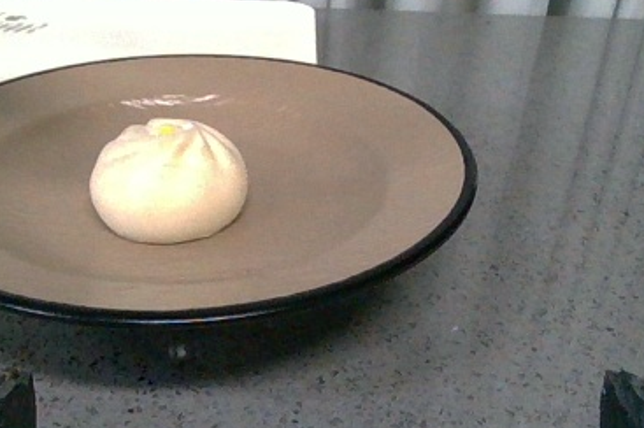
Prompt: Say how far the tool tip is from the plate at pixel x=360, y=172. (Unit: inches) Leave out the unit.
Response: 8.0

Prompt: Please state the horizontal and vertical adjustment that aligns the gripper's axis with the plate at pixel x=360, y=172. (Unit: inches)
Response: 1.5 to the right, then 2.1 down

